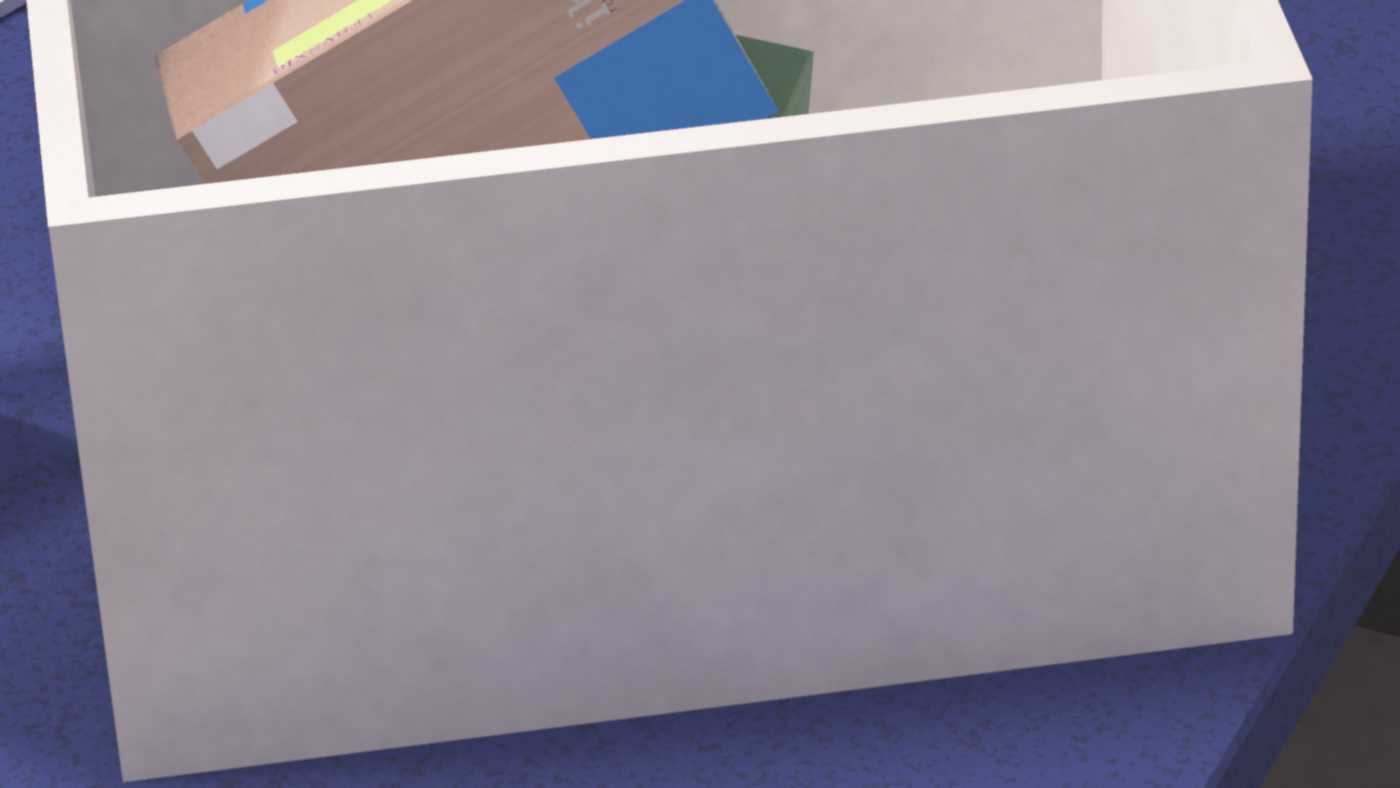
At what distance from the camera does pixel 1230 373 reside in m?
1.33

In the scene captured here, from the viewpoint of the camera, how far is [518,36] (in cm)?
134.0

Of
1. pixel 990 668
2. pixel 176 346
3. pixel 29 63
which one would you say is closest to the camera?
pixel 176 346

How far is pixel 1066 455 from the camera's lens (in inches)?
52.79

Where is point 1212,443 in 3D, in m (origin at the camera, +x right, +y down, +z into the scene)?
(0.127, 0.012, 1.346)

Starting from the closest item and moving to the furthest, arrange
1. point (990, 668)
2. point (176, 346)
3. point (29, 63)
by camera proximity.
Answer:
point (176, 346), point (990, 668), point (29, 63)

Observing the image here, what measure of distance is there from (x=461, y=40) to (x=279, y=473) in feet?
0.39

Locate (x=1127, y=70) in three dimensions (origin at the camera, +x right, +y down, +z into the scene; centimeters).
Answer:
(11.6, -8.8, 146.8)

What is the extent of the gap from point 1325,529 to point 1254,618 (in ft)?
0.16

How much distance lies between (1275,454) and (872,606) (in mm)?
108

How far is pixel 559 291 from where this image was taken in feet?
4.23

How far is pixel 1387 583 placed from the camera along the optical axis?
2333mm

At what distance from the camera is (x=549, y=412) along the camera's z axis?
4.295ft

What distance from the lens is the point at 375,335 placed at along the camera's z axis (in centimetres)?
128.8

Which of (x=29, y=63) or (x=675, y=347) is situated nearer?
(x=675, y=347)

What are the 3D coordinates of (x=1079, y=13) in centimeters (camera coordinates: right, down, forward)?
(10.5, -10.5, 149.4)

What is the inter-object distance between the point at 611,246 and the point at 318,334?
73 mm

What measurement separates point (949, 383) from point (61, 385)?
29.2 centimetres

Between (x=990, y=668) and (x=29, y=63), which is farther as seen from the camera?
(x=29, y=63)

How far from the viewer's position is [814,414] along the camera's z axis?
1.32m

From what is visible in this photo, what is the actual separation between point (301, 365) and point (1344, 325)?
1.115ft

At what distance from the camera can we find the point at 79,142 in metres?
1.28
